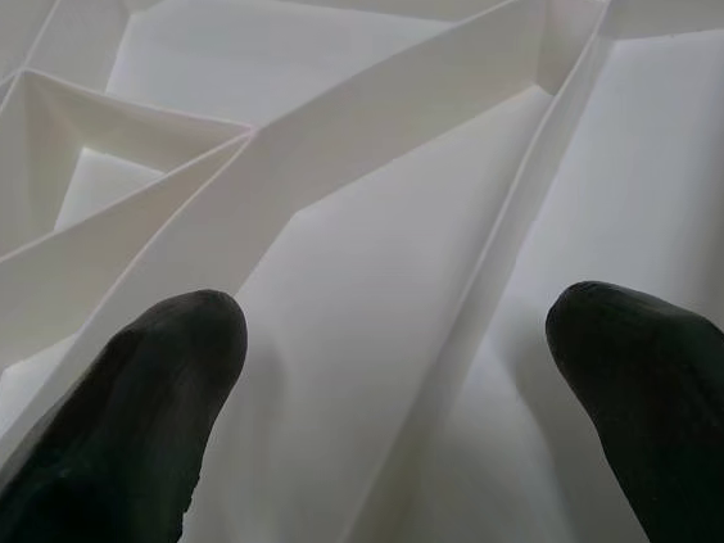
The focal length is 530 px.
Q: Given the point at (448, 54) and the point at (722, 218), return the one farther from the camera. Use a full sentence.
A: From the camera's viewpoint, the farther of the point at (448, 54) and the point at (722, 218) is the point at (448, 54).
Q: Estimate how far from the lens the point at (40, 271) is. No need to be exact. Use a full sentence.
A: From where the picture was taken, the point at (40, 271) is about 0.13 m away.
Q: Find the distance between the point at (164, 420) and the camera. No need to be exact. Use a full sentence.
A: The range from the camera to the point at (164, 420) is 0.07 m.
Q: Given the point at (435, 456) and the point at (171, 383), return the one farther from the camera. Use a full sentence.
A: Comparing the point at (435, 456) with the point at (171, 383), the object at greater depth is the point at (435, 456).
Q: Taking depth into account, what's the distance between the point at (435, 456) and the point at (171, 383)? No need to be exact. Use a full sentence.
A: Going straight from the point at (435, 456) to the point at (171, 383) covers 0.06 m.
